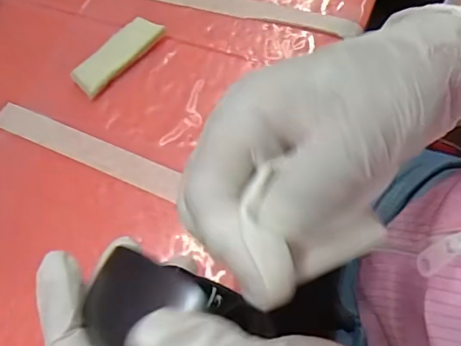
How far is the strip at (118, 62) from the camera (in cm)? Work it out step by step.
Opposite edges: (79, 87), (153, 22)
Actual size: about 6.7 cm
Apparent size = sqrt((153 - 79)^2 + (87 - 22)^2) = 98 px
Focal length: about 490 px
Depth = focal length * actual size / apparent size = 490 * 6.7 / 98 = 33.5 cm
